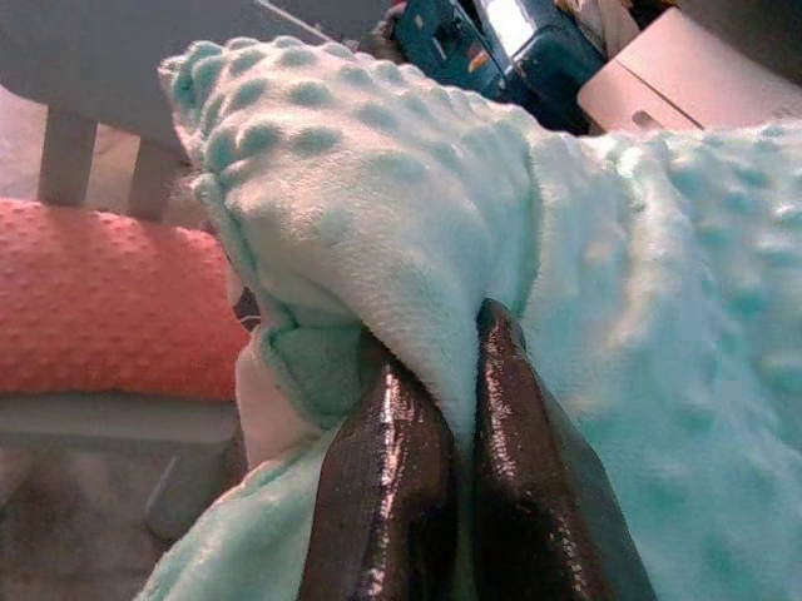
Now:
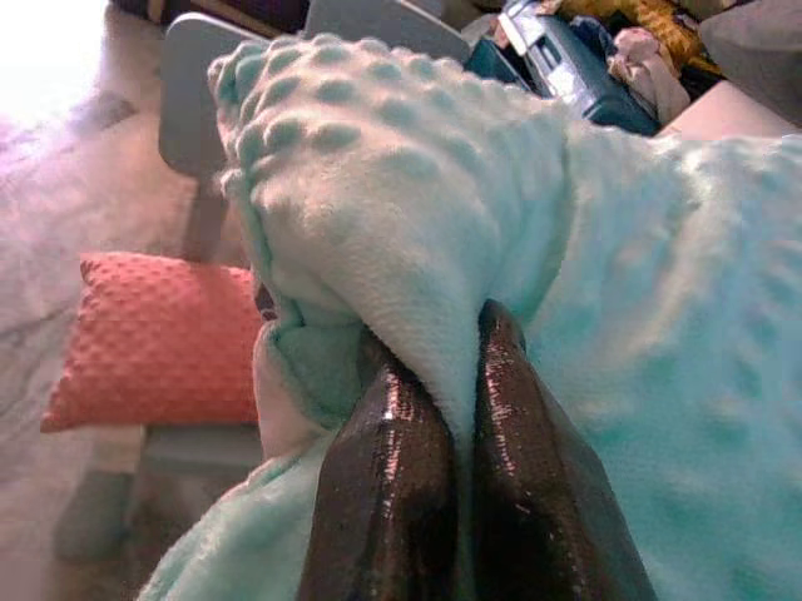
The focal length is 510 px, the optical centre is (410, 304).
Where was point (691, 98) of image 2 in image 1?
[639, 27]
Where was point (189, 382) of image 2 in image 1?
[28, 343]
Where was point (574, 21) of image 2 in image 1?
out of view
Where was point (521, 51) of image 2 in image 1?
out of view
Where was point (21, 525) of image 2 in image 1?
out of view
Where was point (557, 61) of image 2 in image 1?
out of view
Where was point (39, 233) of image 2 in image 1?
out of view
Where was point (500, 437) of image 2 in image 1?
on the gripper
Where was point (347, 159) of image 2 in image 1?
moved
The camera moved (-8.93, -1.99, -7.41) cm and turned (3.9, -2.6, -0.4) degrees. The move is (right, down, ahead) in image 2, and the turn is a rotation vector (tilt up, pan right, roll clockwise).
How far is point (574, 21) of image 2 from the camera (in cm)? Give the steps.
Match in image 1: out of view, so can't triangulate
Depth by eye ≈ 107.9 cm
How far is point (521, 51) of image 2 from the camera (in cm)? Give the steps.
Match in image 1: out of view, so can't triangulate
Depth by eye ≈ 110.6 cm
